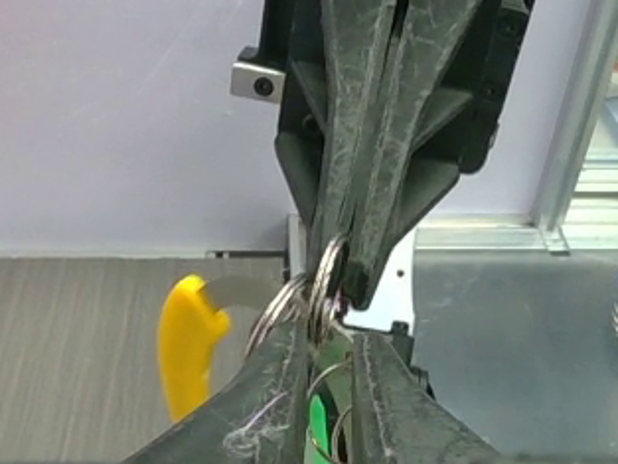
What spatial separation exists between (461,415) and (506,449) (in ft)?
0.16

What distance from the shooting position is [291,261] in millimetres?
817

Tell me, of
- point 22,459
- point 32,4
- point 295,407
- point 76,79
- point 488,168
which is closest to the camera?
point 295,407

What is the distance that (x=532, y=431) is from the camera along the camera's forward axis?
65.7 cm

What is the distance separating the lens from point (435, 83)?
16.8cm

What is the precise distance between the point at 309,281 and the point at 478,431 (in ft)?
1.79

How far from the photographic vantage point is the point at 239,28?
731mm

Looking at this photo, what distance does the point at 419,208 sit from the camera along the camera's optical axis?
19.9 centimetres

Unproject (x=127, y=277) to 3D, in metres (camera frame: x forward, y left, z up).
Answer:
(0.790, 0.183, -0.046)

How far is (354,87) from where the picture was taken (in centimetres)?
16.4

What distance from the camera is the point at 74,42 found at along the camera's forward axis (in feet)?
2.39

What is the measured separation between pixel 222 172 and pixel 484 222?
29.9 centimetres

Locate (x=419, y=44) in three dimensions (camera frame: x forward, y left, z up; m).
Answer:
(0.167, -0.024, 0.040)

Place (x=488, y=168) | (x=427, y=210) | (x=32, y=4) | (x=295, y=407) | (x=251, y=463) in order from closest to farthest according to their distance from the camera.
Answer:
1. (x=251, y=463)
2. (x=295, y=407)
3. (x=427, y=210)
4. (x=32, y=4)
5. (x=488, y=168)

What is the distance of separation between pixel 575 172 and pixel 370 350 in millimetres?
757

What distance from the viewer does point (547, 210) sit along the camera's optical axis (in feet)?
2.83

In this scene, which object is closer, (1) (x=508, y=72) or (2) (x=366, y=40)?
(2) (x=366, y=40)

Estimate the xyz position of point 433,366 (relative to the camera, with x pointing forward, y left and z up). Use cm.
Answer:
(71.1, -11.6, -12.4)

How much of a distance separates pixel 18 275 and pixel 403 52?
695 millimetres

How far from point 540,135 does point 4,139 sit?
1.806ft

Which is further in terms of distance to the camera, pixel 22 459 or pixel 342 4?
pixel 22 459

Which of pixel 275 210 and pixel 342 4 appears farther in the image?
pixel 275 210

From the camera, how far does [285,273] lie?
0.82 metres
